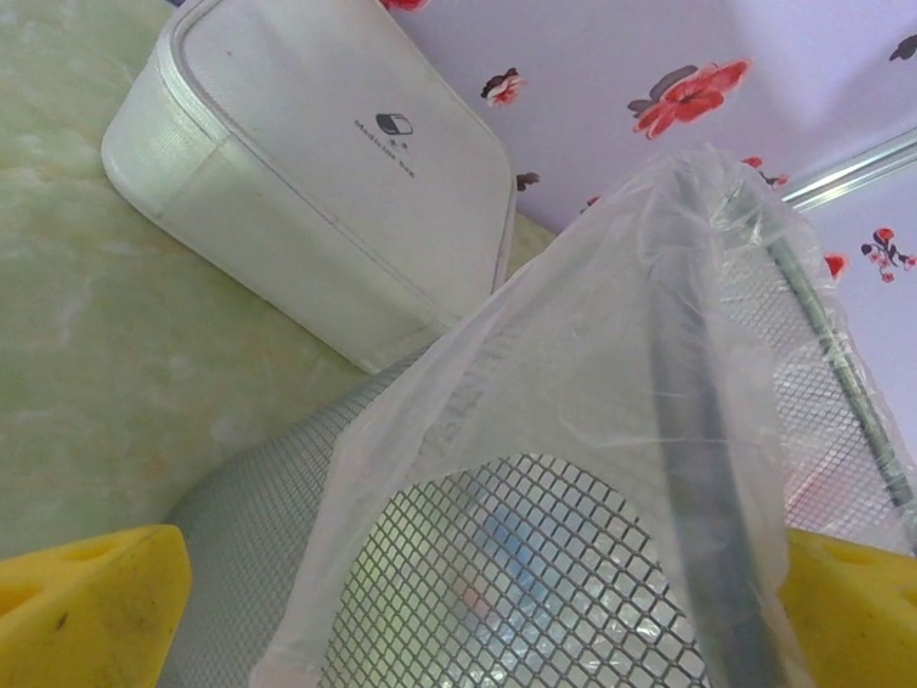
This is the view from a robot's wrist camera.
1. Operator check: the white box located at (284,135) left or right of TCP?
Left.
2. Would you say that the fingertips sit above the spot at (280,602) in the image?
Yes.
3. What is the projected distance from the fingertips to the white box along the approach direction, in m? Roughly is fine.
0.25 m.
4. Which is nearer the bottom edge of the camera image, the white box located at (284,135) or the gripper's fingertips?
The gripper's fingertips.
